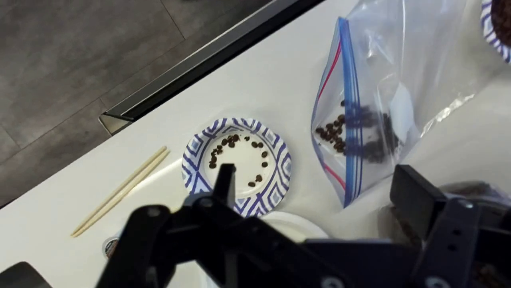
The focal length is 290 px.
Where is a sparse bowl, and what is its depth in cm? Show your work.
Location: (247, 160)
Edge pixels: (189, 142), (288, 184)
Size in the image = √((288 − 189)² + (184 − 142)²) = 108 px
Physical size ≈ 14.5 cm
Distance = focal length × physical size / size in the image = 290 × 14.5 / 108 = 38.9 cm
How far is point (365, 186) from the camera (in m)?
0.425
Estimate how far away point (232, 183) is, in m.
0.144
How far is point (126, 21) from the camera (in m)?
1.226
